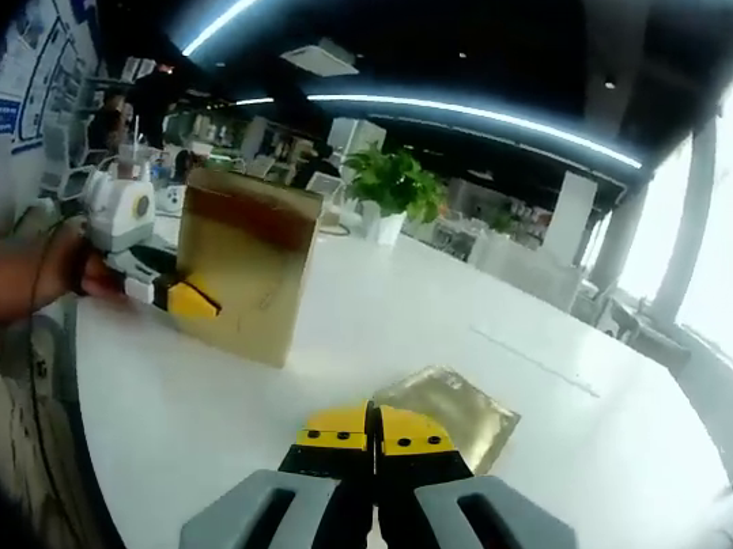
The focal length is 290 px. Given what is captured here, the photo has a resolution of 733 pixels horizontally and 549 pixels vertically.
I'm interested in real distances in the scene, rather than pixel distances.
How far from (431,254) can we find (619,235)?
4.325 meters

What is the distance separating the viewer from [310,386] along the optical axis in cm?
25.8

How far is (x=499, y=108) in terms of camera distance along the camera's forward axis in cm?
317.0

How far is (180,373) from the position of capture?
0.678 feet

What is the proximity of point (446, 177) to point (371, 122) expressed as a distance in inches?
72.17

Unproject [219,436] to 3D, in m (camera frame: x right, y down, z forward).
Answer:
(-0.109, 0.119, 0.168)

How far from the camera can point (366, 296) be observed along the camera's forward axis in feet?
1.667

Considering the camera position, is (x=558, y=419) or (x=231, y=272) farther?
(x=558, y=419)

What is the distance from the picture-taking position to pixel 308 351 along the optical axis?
1.011ft

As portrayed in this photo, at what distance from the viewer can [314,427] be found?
0.290ft

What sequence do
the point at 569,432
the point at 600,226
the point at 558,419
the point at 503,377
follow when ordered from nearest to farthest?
the point at 569,432 → the point at 558,419 → the point at 503,377 → the point at 600,226

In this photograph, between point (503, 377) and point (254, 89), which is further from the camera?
point (254, 89)

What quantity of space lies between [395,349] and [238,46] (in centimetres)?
513.1

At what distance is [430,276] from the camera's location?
768mm

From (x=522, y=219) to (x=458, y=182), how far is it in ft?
4.787

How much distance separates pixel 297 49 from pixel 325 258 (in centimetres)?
389.4

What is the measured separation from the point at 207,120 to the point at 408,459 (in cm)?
654.2

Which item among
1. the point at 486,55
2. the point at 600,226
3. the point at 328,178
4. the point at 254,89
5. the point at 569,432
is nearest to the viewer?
the point at 569,432

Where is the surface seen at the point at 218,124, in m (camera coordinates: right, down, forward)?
(-3.117, -3.047, 4.814)

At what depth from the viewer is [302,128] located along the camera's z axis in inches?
205.64

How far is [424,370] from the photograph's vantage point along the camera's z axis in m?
0.282

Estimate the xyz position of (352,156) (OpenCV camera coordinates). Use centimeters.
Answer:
(-5.0, -39.7, 92.3)
